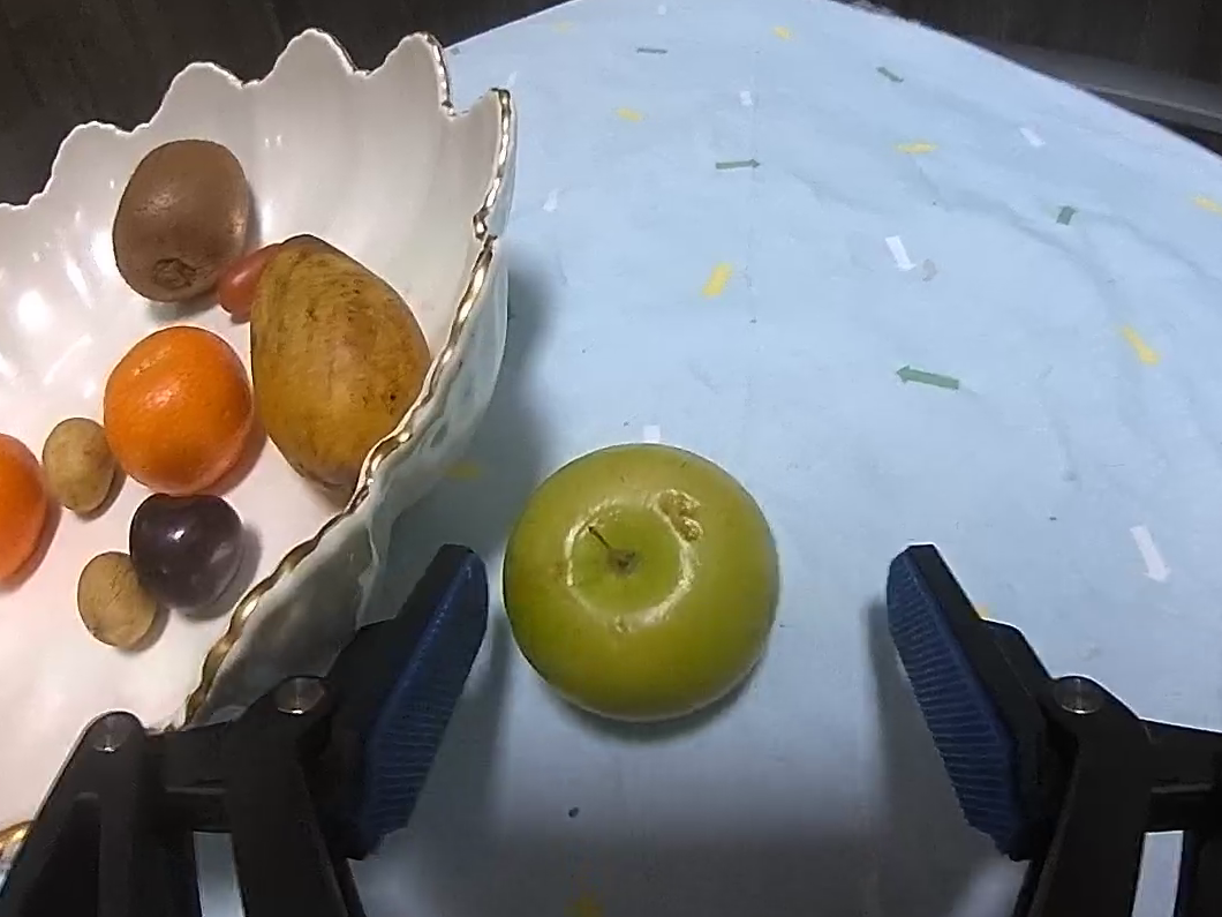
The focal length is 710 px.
**Does the green apple @ 638,578 measure less than 0.03 m from side to side? (Y/N)**
N

**Report the depth value at the green apple @ 638,578. (in meters)**
0.104

**Please determine how far apart the kiwi @ 183,213 and the green apple @ 638,578 are. (in meters)**
0.198

